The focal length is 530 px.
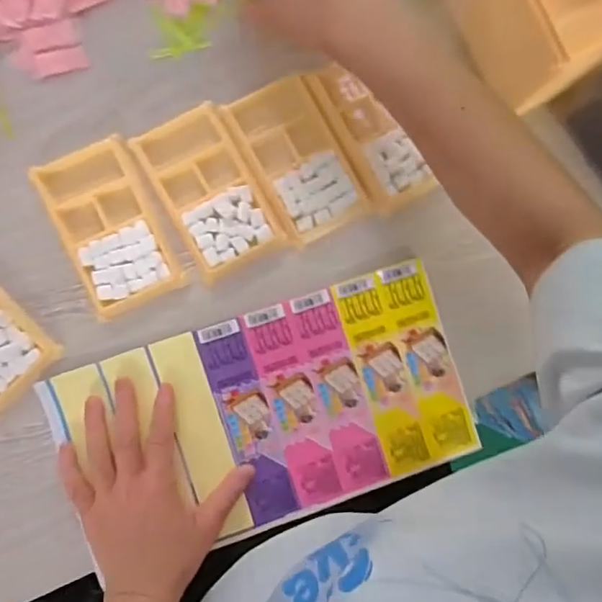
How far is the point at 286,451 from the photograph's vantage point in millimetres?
445

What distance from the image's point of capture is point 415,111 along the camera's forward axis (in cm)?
36.1

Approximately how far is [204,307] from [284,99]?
0.19 meters

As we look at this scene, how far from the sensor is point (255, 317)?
1.454ft

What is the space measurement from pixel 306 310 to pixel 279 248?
0.186ft

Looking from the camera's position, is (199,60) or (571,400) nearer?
(571,400)

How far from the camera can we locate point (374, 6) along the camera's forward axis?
35.1cm

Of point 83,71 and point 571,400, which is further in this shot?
point 83,71

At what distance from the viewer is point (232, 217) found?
439 mm

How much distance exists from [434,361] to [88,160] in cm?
33.7

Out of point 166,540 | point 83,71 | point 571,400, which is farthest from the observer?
point 83,71

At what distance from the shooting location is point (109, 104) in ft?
1.46

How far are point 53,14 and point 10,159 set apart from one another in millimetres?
126

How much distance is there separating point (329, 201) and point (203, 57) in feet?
0.53

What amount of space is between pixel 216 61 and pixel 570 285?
1.084 feet

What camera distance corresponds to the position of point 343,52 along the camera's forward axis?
0.36 m

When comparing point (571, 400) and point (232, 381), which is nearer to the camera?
point (571, 400)

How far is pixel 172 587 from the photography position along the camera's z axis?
0.40 metres

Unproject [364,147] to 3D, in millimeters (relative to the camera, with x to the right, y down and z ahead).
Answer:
(54, -131, 453)

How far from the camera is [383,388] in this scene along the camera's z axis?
454 millimetres

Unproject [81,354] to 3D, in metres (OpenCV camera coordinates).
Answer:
(-0.179, 0.044, 0.432)

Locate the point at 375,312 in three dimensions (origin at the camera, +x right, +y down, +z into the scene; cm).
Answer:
(6.4, 1.0, 45.4)

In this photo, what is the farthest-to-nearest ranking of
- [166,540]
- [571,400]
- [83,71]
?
[83,71] → [166,540] → [571,400]
